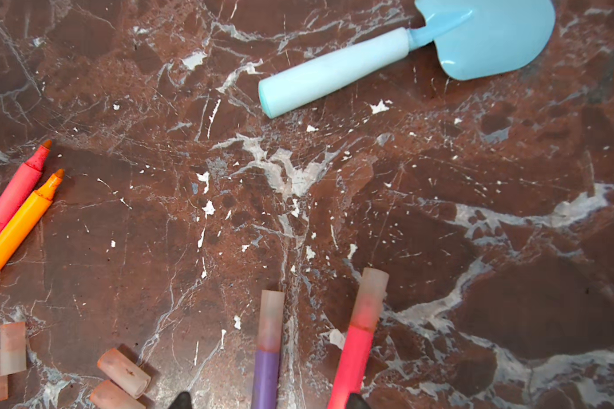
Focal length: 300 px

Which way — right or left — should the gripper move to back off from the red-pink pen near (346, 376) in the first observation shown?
left

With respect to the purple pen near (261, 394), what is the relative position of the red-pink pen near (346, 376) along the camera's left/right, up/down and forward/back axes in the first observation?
right: 5.0 cm, up: 1.4 cm, back: 0.9 cm

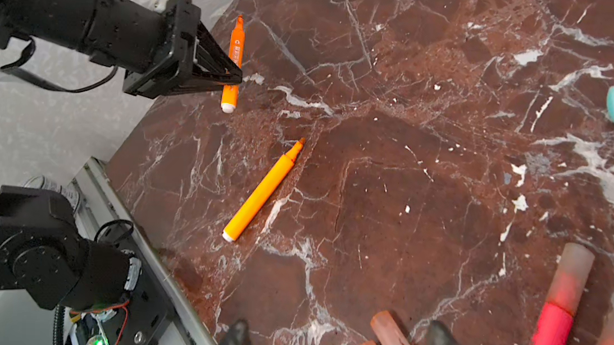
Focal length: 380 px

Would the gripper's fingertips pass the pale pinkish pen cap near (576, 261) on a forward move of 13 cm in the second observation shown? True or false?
true

